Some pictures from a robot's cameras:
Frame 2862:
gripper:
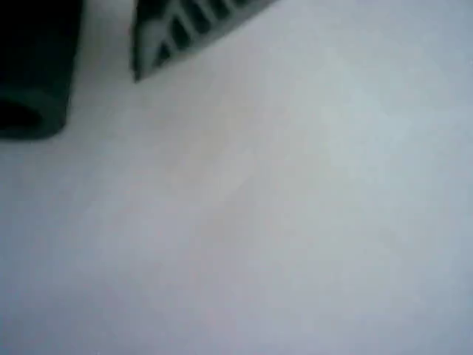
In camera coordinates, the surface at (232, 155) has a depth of 12.1 cm.
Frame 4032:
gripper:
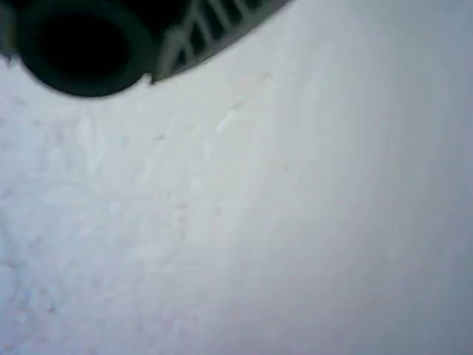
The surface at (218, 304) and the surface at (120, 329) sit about 8.4 cm from each other.
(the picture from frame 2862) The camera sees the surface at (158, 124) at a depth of 11.7 cm.
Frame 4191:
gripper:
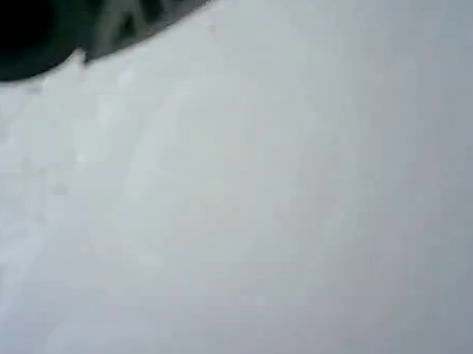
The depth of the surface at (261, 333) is 26.9 cm.
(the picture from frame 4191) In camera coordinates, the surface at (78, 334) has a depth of 26.3 cm.
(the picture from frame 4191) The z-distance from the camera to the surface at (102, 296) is 26.4 cm.
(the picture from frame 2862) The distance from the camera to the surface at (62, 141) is 11.7 cm.
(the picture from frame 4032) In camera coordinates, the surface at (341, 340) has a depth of 28.3 cm.
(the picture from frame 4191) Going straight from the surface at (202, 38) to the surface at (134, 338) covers 17.4 cm.
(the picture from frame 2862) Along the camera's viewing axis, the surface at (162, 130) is 11.8 cm out.
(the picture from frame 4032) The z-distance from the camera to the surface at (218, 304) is 27.9 cm.
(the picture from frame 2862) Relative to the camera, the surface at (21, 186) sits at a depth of 12.0 cm.
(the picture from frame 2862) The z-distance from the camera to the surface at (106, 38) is 11.0 cm.
